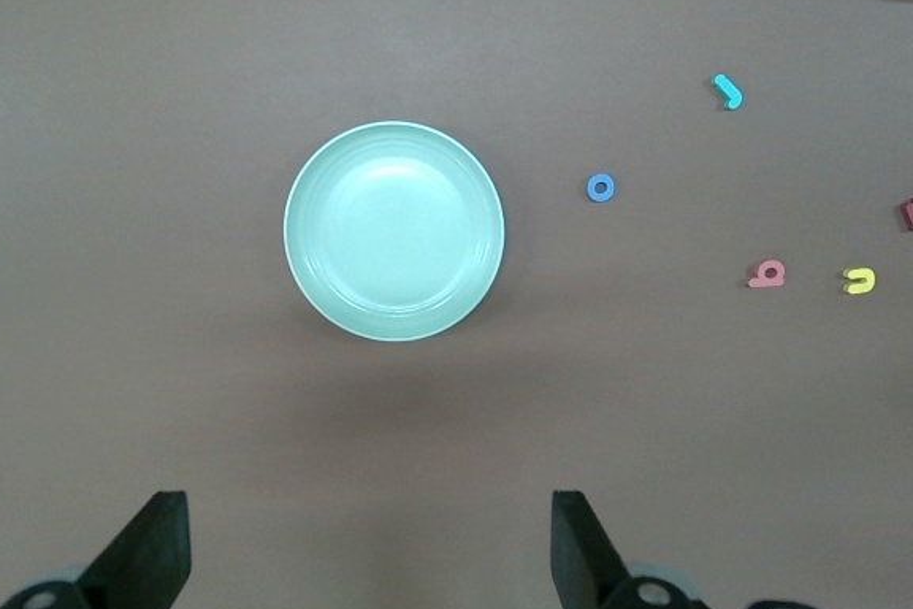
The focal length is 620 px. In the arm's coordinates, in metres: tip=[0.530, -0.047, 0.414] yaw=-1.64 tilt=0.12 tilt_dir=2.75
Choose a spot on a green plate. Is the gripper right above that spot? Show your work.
Green plate: pixel (393, 233)
Spot straight below the gripper: (417, 246)
Offset right in the picture ~ -0.022 m
Offset up in the picture ~ 0.012 m
Picture right, in the arm's axes = (cos(yaw), sin(yaw)) = (cos(-1.64), sin(-1.64)) = (-0.069, -0.998)
Picture up, in the arm's axes = (-sin(yaw), cos(yaw)) = (0.998, -0.069)
Move = offset right * picture right + offset up * picture up = -0.022 * (-0.069, -0.998) + 0.012 * (0.998, -0.069) = (0.013, 0.021) m
Target = tip + move = (0.530, -0.047) + (0.013, 0.021) = (0.543, -0.026) m
Distance to move = sqrt(0.013**2 + 0.021**2) = 0.025 m
Lined up (within 0.02 m)? 0.025 >= 0.02, so no
